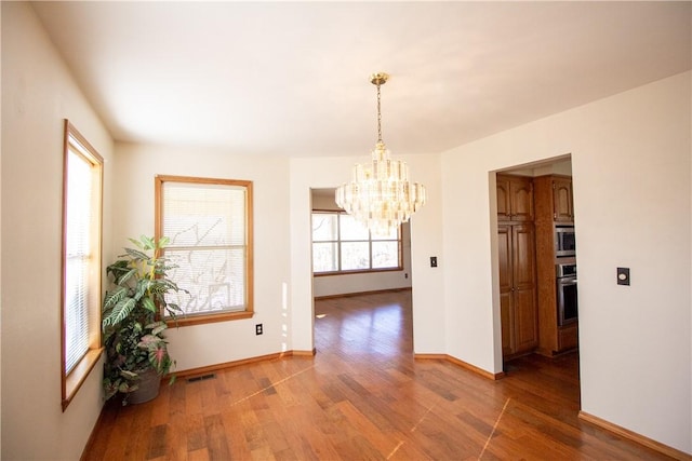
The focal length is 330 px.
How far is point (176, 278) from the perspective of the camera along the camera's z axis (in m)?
3.45

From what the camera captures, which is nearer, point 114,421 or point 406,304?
point 114,421

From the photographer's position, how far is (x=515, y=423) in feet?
8.07

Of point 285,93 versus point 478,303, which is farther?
point 478,303

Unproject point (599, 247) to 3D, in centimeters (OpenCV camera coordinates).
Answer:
(187, 13, 242)

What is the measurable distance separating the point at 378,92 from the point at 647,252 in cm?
206

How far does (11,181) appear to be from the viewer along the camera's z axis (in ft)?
4.16

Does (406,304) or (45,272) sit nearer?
(45,272)

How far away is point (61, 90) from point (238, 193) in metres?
2.04

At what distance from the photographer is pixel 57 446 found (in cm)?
171

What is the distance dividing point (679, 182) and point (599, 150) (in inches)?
20.7

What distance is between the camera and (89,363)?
2.29m

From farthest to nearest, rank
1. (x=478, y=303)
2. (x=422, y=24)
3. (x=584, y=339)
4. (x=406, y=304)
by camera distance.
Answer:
1. (x=406, y=304)
2. (x=478, y=303)
3. (x=584, y=339)
4. (x=422, y=24)

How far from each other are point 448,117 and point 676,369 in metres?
2.26

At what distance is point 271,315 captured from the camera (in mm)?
3859

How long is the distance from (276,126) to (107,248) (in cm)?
185

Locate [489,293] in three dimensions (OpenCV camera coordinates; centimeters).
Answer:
(143, 63, 327)

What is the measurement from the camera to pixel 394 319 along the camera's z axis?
5828 millimetres

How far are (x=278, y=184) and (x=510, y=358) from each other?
3.34 metres

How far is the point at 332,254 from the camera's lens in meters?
7.86

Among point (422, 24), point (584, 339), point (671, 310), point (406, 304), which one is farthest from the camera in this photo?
point (406, 304)

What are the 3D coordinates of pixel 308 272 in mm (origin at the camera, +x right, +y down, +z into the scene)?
(-451, 510, 3963)

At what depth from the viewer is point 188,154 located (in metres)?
3.52
